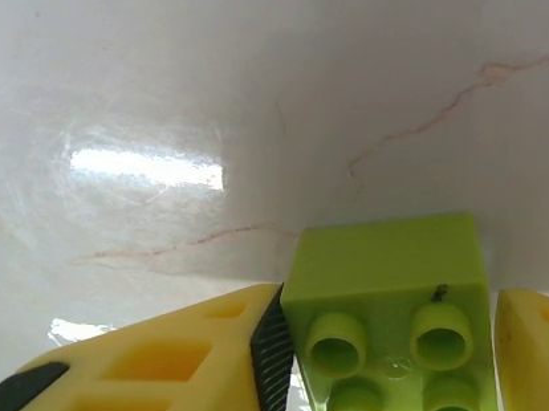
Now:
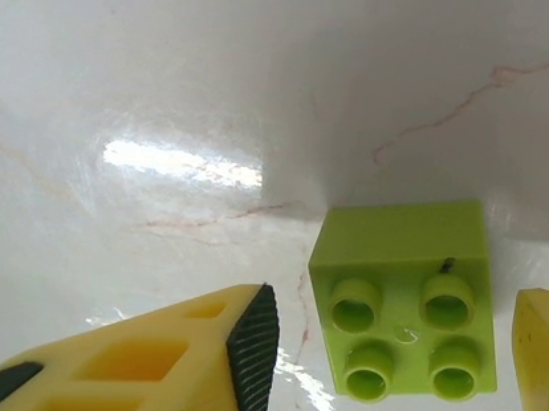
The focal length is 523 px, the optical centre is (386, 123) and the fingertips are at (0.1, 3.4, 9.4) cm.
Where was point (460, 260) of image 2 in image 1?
[454, 286]
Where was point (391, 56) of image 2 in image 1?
[366, 57]
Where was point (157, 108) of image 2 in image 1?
[98, 124]
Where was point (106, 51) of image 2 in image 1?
[33, 60]
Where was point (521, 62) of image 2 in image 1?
[513, 57]
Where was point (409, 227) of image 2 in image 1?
[394, 248]
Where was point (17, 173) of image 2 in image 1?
out of view
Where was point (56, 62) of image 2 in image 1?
out of view
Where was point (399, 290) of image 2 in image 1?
[386, 322]
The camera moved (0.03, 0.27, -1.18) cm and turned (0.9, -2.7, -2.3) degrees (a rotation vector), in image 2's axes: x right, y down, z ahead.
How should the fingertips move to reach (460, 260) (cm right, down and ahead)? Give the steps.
In image 1: (454, 286)
Lens distortion: small
Corrected for the turn = (454, 286) rotated by (-0.9, 2.7, 2.3) degrees = (473, 299)
Parallax in y = 299 - 260 = 39 px
Pixels from centre = 299 - 123 = 176 px
Depth = (focal length * move down - pixels from centre * move ahead) / parallax = (523 * 0.27 - 176 * (-1.18)) / 39 = (141.21 - (-207.68)) / 39 = 348.89 / 39 = 8.9 cm
Right of the camera = (x - centre x) * depth / focal length = (460 - 386) * 8.9 / 523 = 1.3 cm
Down from the camera = (y - centre y) * depth / focal length = (260 - 123) * 8.9 / 523 = 2.3 cm
From the fingertips = (right, down, depth) - fingertips = (1.3, 2.3, 8.9) - (0.1, 3.4, 9.4) = (1.2, -1.1, -0.5) cm
Would closing now pinch that exact spot? maybe
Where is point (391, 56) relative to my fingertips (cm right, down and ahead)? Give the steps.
In image 1: (366, 57)
Lens distortion: small
Corrected for the turn = (366, 57) rotated by (-0.9, 2.7, 2.3) degrees = (393, 65)
Parallax in y = 65 - 56 = 9 px, too small to triangulate
Depth ~ 9.6 cm
Right of the camera = (x - centre x) * depth / focal length = (391 - 386) * 9.6 / 523 = 0.1 cm
Down from the camera = (y - centre y) * depth / focal length = (56 - 123) * 9.6 / 523 = -1.2 cm
From the fingertips = (right, down, depth) - fingertips = (0.1, -1.2, 9.6) - (0.1, 3.4, 9.4) = (0.0, -4.6, 0.2) cm
Would closing now pinch that exact spot? no
